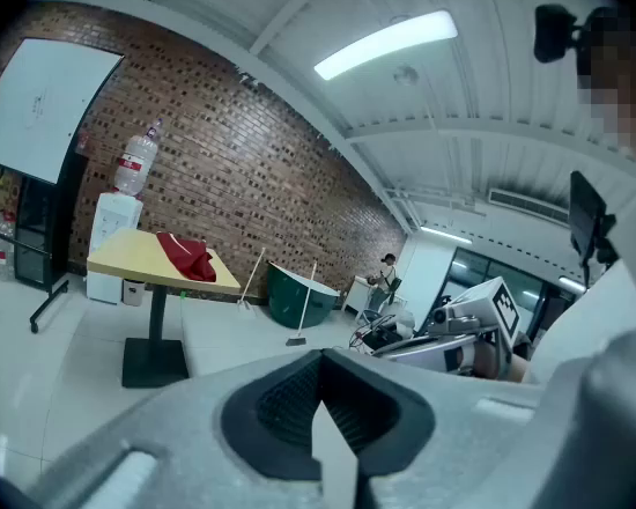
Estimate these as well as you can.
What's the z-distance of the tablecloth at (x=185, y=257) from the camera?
Roughly 70.5 centimeters.
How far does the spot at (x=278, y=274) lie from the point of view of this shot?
196.4 centimeters, roughly.
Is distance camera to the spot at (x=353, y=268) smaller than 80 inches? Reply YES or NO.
NO
